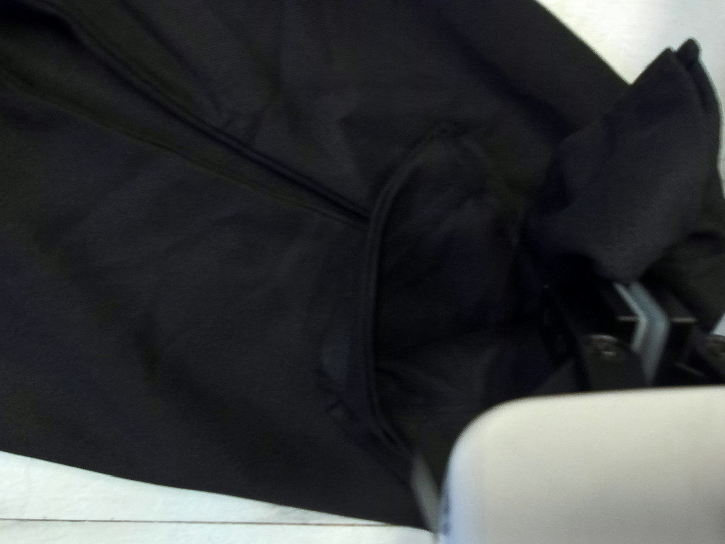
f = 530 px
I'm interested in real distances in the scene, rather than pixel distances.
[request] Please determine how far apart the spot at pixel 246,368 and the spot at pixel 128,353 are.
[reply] 4.4 centimetres
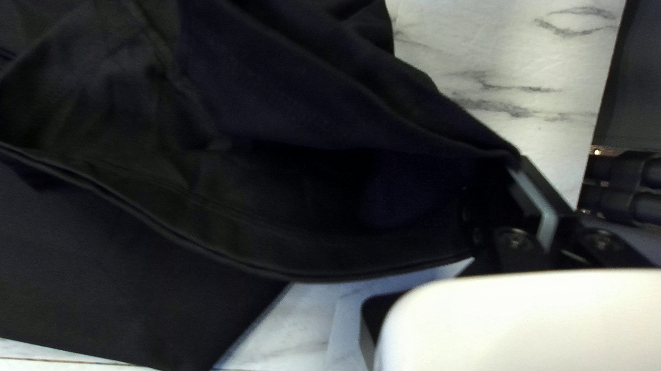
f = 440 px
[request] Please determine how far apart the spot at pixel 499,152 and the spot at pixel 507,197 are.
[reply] 2.7 centimetres
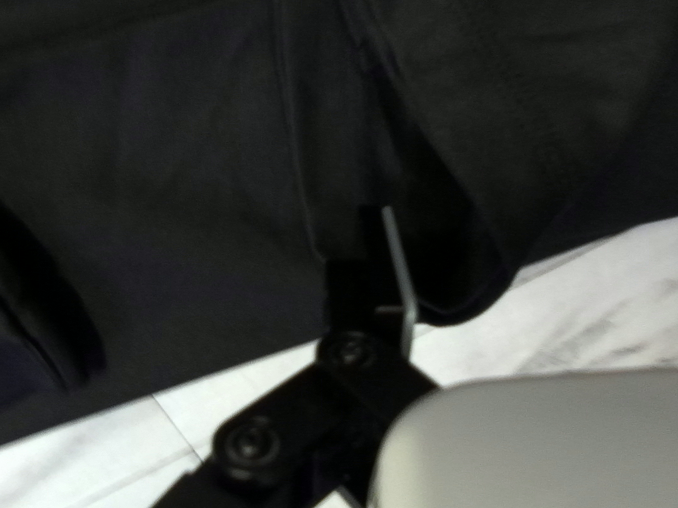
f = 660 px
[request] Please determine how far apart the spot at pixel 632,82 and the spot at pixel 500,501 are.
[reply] 15.1 centimetres
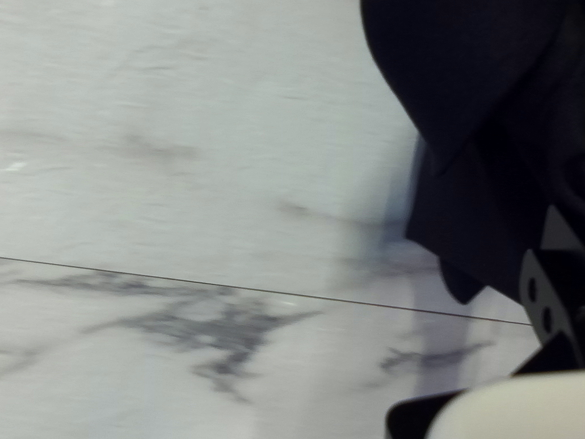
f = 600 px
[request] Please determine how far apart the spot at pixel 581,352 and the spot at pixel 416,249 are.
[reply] 20.3 centimetres
